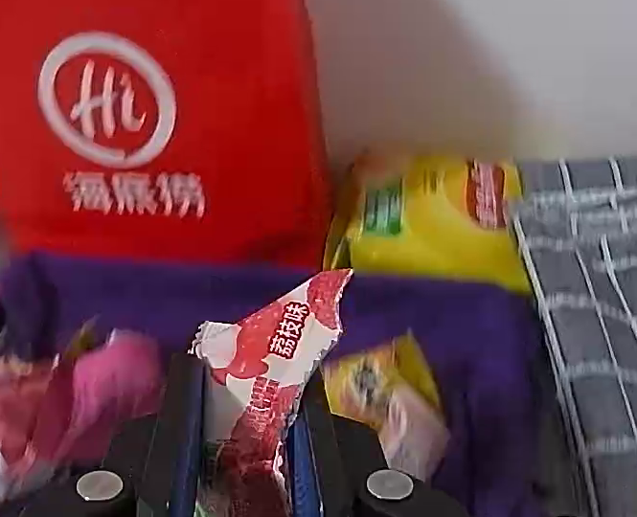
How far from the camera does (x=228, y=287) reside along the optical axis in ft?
1.23

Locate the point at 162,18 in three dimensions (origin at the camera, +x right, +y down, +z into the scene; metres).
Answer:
(-0.074, -0.117, 0.263)

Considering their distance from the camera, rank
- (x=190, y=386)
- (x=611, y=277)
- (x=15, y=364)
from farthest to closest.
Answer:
1. (x=611, y=277)
2. (x=15, y=364)
3. (x=190, y=386)

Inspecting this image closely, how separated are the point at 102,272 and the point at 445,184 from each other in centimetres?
24.3

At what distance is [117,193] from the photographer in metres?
0.35

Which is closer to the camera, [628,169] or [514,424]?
[514,424]

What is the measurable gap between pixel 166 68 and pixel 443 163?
0.702 feet

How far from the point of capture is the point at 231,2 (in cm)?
25.4

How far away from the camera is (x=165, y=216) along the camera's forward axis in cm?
35.7

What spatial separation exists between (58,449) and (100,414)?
1.05 inches

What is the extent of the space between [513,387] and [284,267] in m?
0.16

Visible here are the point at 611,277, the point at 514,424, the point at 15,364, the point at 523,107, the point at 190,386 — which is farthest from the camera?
the point at 523,107

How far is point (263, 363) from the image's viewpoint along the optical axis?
0.11 meters

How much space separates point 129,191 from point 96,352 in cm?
11.0

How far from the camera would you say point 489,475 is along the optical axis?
270 millimetres

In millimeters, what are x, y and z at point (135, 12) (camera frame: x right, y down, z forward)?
(-88, -121, 262)

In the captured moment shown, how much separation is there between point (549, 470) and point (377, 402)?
0.11 meters

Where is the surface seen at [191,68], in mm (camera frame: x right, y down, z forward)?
(-63, -96, 283)

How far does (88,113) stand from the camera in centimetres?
30.9

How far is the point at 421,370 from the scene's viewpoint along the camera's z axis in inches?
11.60

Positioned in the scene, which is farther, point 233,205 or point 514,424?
point 233,205

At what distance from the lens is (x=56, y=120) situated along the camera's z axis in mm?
314

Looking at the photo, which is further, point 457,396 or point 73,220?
point 73,220
